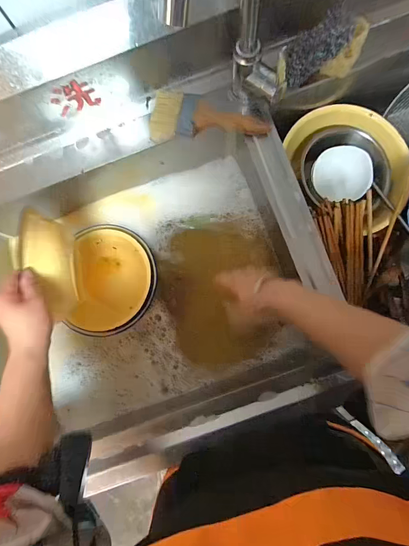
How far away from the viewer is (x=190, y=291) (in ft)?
1.971

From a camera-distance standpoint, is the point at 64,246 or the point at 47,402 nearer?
the point at 47,402

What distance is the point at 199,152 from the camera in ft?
1.843

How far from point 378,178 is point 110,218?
52.7 centimetres

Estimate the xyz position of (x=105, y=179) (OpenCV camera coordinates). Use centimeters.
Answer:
(-17.8, -16.5, 54.7)

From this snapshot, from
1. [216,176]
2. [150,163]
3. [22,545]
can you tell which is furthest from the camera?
[216,176]

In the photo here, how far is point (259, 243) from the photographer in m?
0.584

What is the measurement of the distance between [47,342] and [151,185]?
0.354 metres

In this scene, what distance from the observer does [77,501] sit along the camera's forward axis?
11.26 inches

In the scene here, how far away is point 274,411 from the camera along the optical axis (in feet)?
1.372

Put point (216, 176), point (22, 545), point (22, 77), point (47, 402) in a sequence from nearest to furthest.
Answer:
point (22, 545)
point (47, 402)
point (22, 77)
point (216, 176)

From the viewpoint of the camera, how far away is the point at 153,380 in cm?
56.5

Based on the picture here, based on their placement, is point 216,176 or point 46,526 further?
point 216,176

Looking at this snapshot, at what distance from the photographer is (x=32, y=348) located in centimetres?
34.8

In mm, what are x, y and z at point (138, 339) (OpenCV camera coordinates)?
(-130, 135, 581)

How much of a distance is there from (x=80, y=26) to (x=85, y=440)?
50.7cm

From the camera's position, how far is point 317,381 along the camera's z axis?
1.389 feet

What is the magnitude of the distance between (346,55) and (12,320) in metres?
0.600

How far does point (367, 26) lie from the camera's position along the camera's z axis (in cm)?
44.5

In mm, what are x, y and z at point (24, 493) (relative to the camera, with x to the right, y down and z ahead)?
(-165, 203, 259)

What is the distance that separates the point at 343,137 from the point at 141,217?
1.379 ft

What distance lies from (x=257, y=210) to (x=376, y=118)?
26.9 cm

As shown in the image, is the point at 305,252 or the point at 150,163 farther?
the point at 150,163
